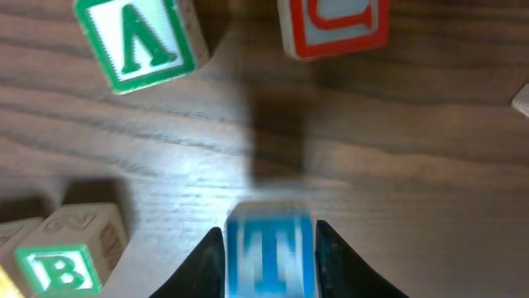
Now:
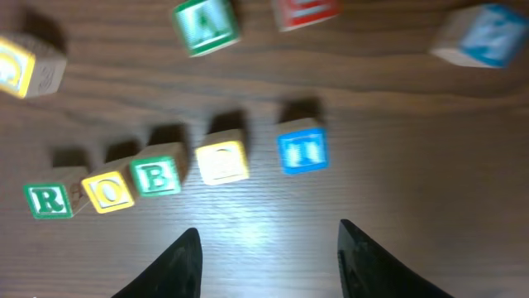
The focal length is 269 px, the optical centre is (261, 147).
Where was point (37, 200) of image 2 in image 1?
out of view
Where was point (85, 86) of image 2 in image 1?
out of view
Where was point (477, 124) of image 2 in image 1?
out of view
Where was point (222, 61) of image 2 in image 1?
[183, 92]
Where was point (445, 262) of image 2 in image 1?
out of view
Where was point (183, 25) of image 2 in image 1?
[98, 35]
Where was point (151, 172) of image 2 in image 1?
[53, 265]
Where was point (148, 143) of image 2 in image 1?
[63, 202]
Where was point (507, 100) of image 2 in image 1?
out of view
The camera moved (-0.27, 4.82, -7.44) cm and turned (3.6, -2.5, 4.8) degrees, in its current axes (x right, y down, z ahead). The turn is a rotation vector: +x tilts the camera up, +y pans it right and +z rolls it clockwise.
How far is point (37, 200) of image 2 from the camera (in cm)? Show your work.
Match in image 1: out of view, so can't triangulate
Estimated depth ~ 19.6 cm
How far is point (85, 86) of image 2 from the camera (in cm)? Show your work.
Match in image 1: out of view, so can't triangulate
Estimated depth ~ 19.9 cm
